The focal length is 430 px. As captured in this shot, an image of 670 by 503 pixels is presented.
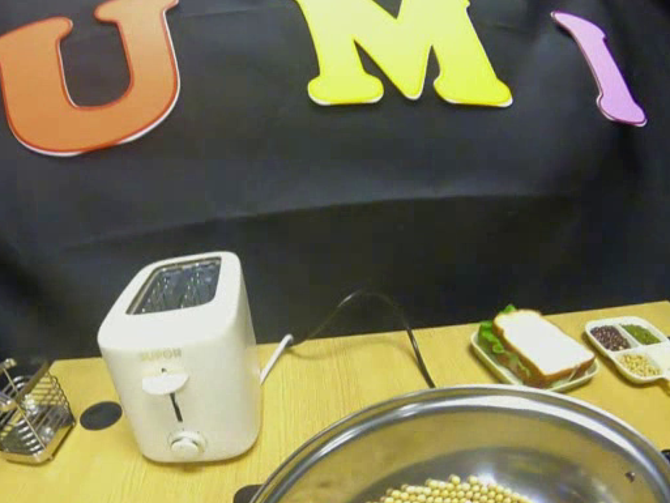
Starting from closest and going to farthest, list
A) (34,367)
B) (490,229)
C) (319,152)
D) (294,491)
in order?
(294,491)
(34,367)
(319,152)
(490,229)

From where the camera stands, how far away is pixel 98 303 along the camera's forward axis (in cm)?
52.5

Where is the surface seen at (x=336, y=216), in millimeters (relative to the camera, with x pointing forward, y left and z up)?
(573, -4, 55)

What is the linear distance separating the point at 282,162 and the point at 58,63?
354mm

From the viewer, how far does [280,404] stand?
1.335 feet

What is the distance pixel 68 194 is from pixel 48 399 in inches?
12.71

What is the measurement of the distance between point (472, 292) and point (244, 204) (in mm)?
376

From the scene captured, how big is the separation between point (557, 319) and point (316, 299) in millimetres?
382

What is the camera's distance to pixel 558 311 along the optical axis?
696mm

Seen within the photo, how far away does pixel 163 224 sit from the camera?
525mm

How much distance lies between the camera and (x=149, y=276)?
39.3cm

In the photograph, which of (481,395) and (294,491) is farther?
(481,395)

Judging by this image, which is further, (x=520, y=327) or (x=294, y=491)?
(x=520, y=327)

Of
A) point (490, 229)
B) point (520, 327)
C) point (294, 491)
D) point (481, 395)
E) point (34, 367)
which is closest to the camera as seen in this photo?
point (294, 491)

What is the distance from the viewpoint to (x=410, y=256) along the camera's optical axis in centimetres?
60.8

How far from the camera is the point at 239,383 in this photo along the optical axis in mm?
308

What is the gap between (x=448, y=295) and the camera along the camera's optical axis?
638 millimetres

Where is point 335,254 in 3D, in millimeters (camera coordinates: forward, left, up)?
(585, 0, -4)

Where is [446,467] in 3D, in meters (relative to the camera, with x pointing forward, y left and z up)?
(0.239, -0.085, -0.152)

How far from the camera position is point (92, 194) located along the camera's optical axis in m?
0.492

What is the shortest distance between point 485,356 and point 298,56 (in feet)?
1.597

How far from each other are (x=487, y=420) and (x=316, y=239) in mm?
381

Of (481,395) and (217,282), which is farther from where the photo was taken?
(217,282)
